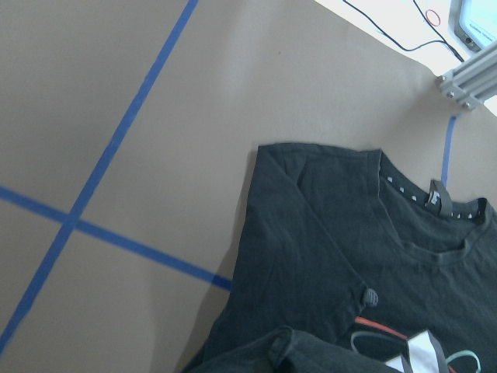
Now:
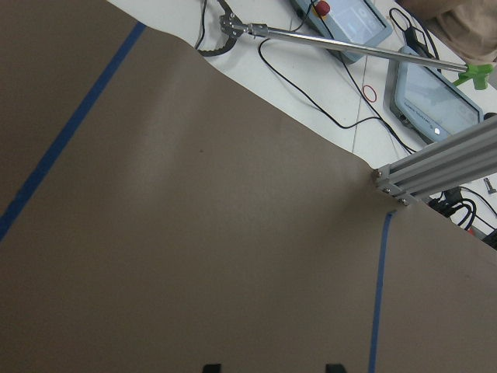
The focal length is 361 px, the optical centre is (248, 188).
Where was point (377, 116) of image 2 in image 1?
[440, 39]
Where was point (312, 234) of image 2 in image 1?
[379, 128]
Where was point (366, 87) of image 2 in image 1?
[429, 11]
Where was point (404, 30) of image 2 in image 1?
out of view
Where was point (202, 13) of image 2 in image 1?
out of view
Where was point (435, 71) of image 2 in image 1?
out of view
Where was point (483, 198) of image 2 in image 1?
out of view
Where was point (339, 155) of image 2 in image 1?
[403, 62]
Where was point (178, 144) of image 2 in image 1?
[260, 47]
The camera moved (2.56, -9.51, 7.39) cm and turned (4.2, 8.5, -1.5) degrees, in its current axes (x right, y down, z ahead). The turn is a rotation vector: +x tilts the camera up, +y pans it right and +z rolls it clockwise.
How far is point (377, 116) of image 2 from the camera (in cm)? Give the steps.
Match in image 1: (440, 39)
Lens distortion: small
With the camera's turn undone = (440, 39) rotated by (-4.2, -8.5, 1.5) degrees = (375, 81)
Shift in y = 81 - 116 = -35 px
Pixels from centre = 81 - 188 = -107 px
Depth = (focal length * move down - pixels from centre * move ahead) / shift = (361 * (-9.51) - (-107) * 7.39) / (-35) = (-3433.11 - (-790.73)) / (-35) = -2642.38 / (-35) = 75.5 cm
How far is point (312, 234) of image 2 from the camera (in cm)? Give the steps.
Match in image 1: (379, 128)
Lens distortion: small
With the camera's turn undone = (379, 128) rotated by (-4.2, -8.5, 1.5) degrees = (321, 159)
Shift in y = 159 - 234 = -75 px
Pixels from centre = 159 - 188 = -29 px
Depth = (focal length * move down - pixels from centre * move ahead) / shift = (361 * (-9.51) - (-29) * 7.39) / (-75) = (-3433.11 - (-214.31)) / (-75) = -3218.8 / (-75) = 42.9 cm
